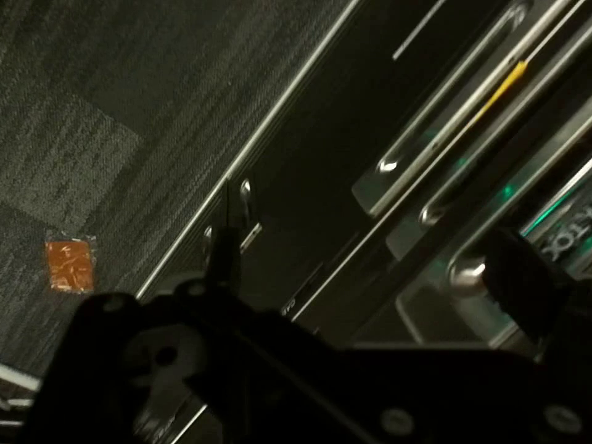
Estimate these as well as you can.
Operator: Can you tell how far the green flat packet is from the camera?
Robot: There isn't a green flat packet in this view.
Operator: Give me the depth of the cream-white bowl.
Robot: I can't see the cream-white bowl here.
